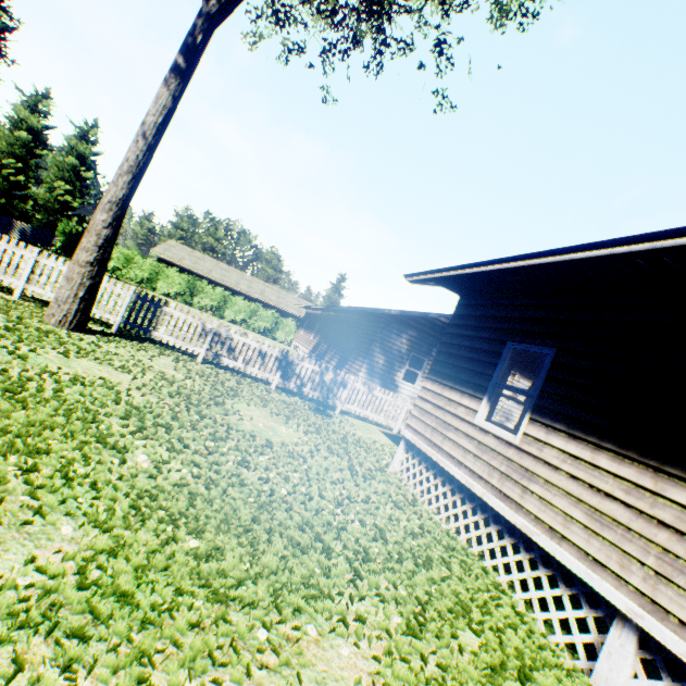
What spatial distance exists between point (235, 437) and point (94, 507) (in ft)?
9.69

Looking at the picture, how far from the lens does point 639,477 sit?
12.4 ft

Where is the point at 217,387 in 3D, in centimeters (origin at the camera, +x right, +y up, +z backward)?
(-317, -114, -886)

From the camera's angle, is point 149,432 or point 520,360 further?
point 520,360

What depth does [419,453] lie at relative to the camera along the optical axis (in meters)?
7.56

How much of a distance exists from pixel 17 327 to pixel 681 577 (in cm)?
1029

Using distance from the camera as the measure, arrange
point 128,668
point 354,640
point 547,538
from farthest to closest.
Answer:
point 547,538
point 354,640
point 128,668

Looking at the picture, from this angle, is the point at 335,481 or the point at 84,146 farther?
the point at 84,146

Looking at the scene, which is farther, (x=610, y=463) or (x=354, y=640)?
(x=610, y=463)

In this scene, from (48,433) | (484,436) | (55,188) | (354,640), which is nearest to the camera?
(354,640)

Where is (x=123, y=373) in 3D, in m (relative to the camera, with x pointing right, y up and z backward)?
(-4.36, -0.61, -6.93)

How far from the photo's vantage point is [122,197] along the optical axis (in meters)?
8.40

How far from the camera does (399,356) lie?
1719 cm

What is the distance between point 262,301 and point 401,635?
125 feet

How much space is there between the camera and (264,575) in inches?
123

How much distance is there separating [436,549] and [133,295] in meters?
10.1

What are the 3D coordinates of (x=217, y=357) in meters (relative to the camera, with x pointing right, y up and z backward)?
(-3.97, -0.46, -11.07)

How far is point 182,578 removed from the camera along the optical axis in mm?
2779

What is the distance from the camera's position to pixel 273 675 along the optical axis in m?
2.34

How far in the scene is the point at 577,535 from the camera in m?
4.12

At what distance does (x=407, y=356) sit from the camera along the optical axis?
17294mm

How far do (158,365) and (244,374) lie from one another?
3517 millimetres

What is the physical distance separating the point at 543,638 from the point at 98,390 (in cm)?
689
